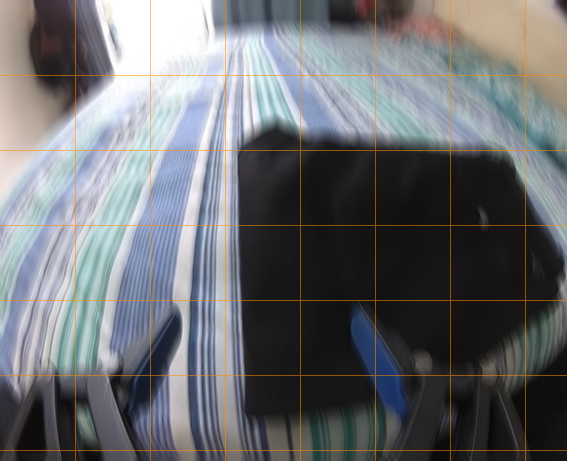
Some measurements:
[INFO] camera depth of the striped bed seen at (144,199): 253mm
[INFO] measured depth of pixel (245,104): 408mm
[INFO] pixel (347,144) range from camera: 225mm
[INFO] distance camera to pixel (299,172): 199mm
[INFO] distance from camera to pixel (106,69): 1635mm
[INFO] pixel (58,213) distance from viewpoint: 254mm
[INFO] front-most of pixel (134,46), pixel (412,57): pixel (412,57)
